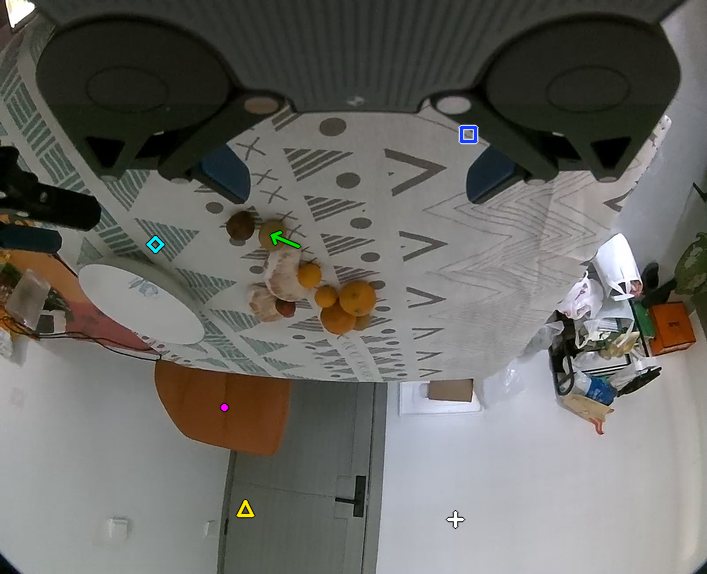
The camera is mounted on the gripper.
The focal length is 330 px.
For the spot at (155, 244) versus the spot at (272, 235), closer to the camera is the spot at (272, 235).
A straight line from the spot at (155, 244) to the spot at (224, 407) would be 723 mm long.
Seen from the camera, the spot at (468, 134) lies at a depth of 201 mm.
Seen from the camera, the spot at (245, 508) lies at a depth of 1438 mm.
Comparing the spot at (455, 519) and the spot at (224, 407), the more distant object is the spot at (455, 519).
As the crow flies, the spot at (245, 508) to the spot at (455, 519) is 1134 mm.
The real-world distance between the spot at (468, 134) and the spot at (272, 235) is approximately 179 mm.
